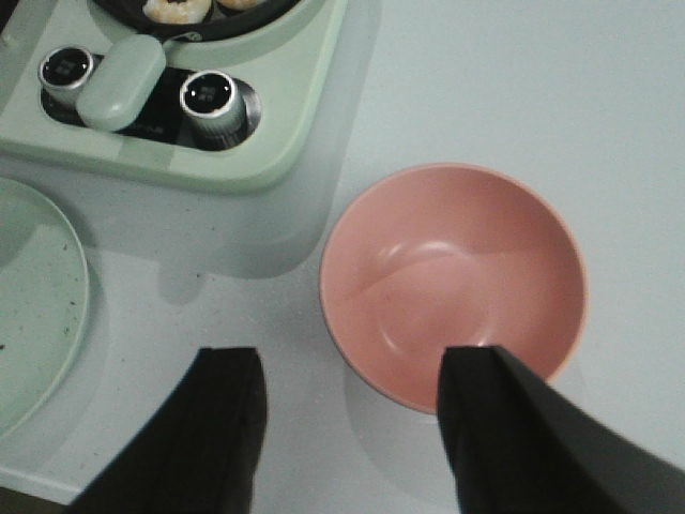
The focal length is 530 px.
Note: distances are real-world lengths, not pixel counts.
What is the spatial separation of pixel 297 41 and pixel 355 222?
12.6 centimetres

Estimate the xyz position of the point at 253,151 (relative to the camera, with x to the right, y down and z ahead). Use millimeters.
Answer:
(-49, -53, 300)

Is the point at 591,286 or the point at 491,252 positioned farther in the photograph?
the point at 591,286

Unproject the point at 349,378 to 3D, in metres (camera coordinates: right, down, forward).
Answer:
(0.006, 0.079, 0.312)

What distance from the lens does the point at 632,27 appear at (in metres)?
0.386

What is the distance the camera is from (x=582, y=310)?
0.847ft

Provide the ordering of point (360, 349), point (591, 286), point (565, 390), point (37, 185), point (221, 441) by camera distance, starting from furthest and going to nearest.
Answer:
point (37, 185)
point (591, 286)
point (565, 390)
point (360, 349)
point (221, 441)

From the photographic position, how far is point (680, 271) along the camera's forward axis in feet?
1.060

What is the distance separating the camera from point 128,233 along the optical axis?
0.350m

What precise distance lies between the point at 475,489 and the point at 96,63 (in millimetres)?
306

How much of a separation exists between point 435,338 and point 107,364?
0.197m

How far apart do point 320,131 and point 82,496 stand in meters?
0.321

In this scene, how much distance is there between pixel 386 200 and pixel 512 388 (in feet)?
0.667

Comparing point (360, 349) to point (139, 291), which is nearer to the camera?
point (360, 349)

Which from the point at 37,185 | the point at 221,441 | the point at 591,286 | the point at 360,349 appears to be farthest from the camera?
the point at 37,185

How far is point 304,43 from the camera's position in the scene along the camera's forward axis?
1.066 feet

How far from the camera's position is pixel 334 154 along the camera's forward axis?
1.196 ft

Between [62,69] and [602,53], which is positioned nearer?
[62,69]

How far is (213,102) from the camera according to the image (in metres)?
0.290

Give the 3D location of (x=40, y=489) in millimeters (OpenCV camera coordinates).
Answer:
(-169, 138, 300)

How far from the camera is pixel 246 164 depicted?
0.977 ft

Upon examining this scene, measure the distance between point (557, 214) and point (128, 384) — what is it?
0.857 feet

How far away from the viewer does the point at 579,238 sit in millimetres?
334
